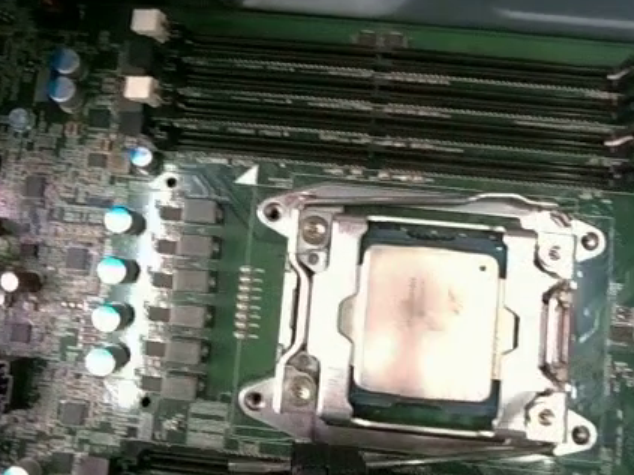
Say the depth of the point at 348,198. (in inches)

Estimated at 7.0 inches.

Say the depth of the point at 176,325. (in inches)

Estimated at 6.7 inches.

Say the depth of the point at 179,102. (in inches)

Estimated at 6.9 inches.

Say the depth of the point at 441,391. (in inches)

Estimated at 6.7 inches.

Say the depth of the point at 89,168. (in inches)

Estimated at 7.1 inches.

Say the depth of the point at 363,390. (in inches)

Estimated at 6.7 inches.

